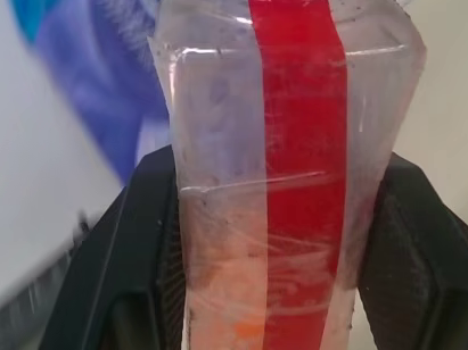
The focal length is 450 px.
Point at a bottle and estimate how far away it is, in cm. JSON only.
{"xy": [289, 61], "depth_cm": 6.2}
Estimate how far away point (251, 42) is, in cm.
6.3
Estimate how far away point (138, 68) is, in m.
0.424
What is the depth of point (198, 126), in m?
0.067
